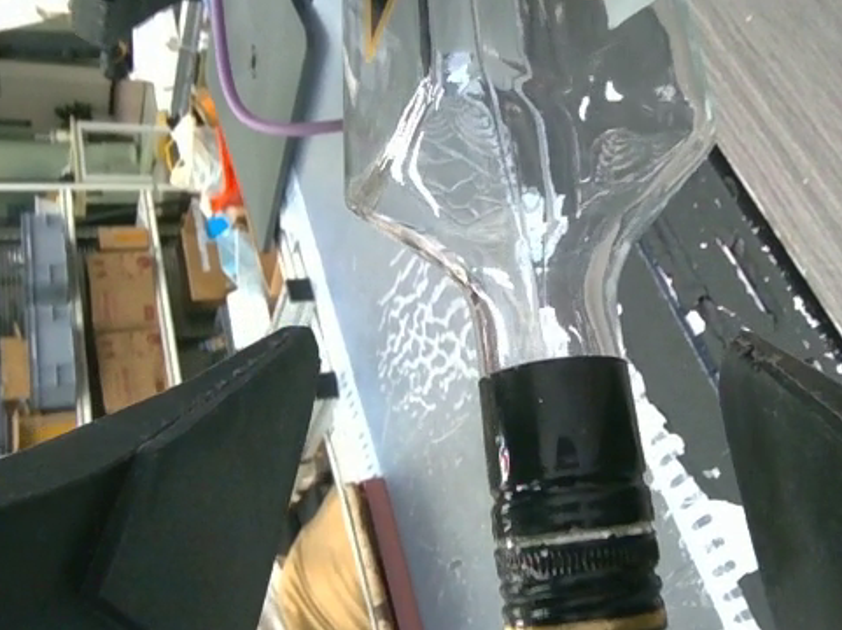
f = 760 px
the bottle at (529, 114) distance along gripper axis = 1.1 in
